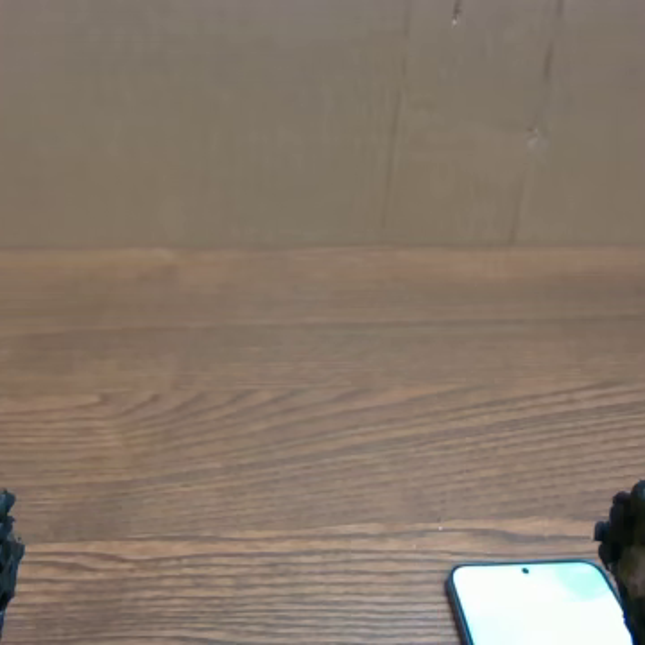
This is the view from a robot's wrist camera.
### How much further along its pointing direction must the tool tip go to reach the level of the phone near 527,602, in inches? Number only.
4.3

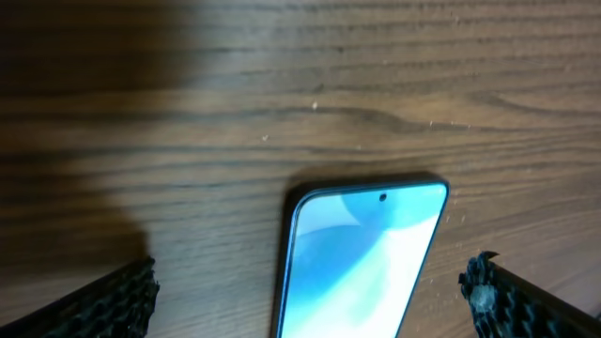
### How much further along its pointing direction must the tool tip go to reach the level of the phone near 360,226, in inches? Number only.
1.1

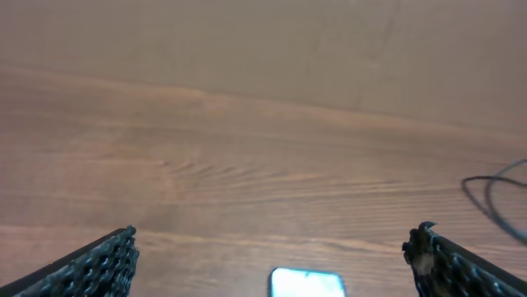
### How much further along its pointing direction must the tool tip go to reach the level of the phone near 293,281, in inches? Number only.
4.5

